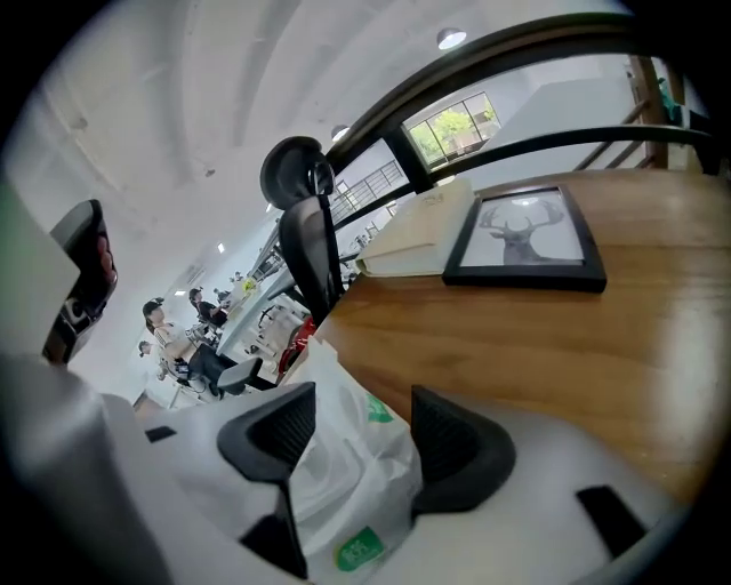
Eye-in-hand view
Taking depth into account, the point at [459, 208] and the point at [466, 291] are 14.3 cm apart.
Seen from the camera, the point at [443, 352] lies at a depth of 13.6 cm.
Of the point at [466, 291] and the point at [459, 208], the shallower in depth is the point at [466, 291].
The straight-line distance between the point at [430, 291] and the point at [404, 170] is 40.4 cm.
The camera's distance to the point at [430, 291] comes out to 19.4 cm.
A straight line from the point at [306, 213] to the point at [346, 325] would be 24.5 cm long.
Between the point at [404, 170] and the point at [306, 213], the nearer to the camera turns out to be the point at [306, 213].
